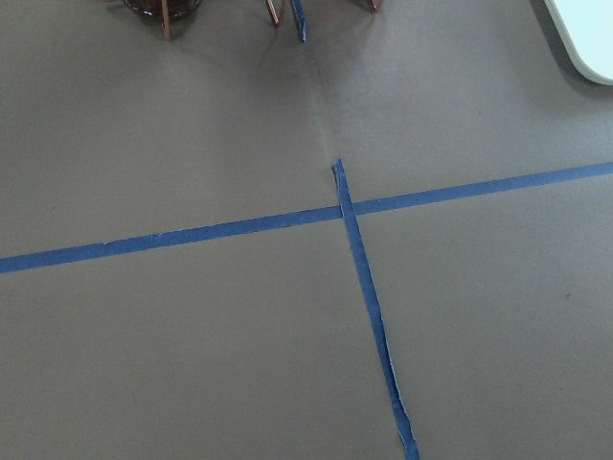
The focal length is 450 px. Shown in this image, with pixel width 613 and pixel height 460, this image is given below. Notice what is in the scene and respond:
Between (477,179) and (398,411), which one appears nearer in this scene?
(398,411)

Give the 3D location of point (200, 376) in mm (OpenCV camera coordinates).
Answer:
(-66, 89, 276)

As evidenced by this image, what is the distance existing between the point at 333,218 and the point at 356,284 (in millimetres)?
50

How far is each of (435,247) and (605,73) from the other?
0.238m

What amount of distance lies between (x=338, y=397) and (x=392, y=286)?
0.274 ft

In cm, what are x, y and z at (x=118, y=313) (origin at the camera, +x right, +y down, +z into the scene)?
(-11.8, 5.1, 27.9)

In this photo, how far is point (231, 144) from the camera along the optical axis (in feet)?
1.068

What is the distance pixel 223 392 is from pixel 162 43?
10.19 inches

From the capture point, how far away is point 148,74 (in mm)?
331

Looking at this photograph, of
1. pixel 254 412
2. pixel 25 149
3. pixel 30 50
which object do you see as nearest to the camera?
pixel 254 412

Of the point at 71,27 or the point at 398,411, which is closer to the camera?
the point at 398,411

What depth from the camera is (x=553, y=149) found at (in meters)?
0.372

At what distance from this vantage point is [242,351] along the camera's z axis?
0.933ft

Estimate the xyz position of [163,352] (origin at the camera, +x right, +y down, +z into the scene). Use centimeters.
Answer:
(-8.9, 7.4, 27.6)

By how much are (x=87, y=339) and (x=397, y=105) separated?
0.281 m

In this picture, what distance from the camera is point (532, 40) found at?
0.405m

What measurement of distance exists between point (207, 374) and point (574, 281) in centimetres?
27.7

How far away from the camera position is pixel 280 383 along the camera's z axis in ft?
0.926

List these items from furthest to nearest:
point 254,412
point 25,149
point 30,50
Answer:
point 30,50, point 25,149, point 254,412

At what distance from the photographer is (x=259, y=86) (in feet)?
1.126

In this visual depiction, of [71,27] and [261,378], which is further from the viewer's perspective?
[71,27]

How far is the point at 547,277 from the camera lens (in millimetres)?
336

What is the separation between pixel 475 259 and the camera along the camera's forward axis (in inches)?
13.01
